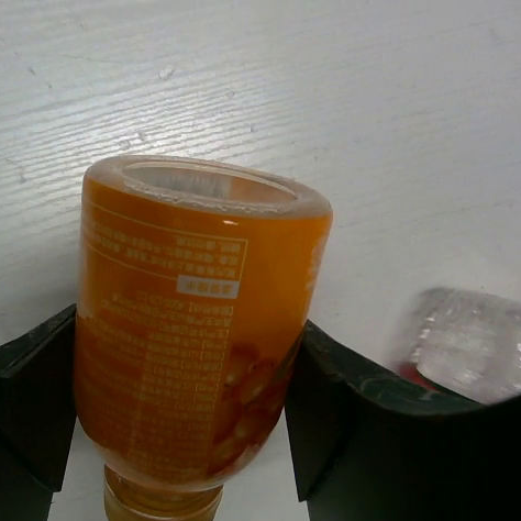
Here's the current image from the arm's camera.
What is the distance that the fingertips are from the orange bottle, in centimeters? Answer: I estimate 7.0 cm.
